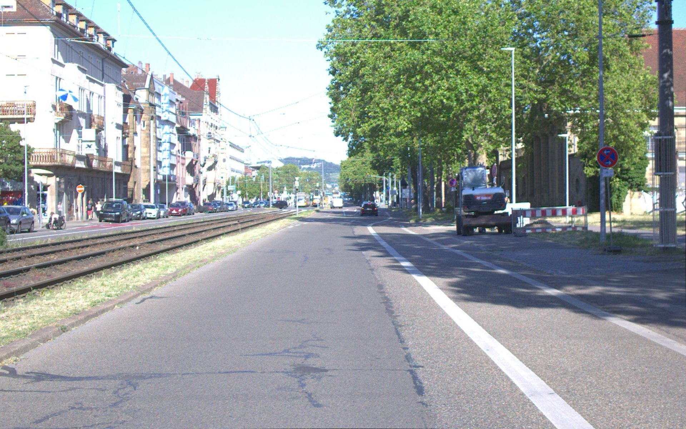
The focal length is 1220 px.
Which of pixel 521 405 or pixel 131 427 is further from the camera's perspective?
pixel 521 405

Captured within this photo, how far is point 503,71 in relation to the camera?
60.7 m

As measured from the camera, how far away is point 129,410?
344 inches

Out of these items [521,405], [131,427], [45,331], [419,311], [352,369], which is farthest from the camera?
[419,311]

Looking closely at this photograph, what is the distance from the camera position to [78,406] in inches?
353

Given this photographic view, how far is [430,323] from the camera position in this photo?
15177 mm

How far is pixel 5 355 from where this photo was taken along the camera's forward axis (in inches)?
436

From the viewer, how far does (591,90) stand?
63.0m

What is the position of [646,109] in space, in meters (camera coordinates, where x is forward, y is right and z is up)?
(69.23, 17.28, 5.64)

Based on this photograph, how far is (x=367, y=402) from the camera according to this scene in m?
9.14

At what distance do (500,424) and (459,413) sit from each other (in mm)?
359

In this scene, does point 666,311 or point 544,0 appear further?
point 544,0

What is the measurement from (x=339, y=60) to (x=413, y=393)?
59.8m

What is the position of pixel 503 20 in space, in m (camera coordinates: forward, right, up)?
(60.67, 8.06, 9.34)

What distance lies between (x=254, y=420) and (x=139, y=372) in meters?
2.56

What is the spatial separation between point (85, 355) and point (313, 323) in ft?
12.8

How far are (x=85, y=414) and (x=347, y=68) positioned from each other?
196ft

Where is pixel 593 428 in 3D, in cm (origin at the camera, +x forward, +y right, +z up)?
(831, 171, -147)

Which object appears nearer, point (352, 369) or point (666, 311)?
point (352, 369)

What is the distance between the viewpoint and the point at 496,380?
10.3 metres

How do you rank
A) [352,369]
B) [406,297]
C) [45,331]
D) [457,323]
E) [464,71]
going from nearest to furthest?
[352,369] → [45,331] → [457,323] → [406,297] → [464,71]

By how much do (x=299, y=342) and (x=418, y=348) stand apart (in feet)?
4.27

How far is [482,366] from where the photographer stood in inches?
443
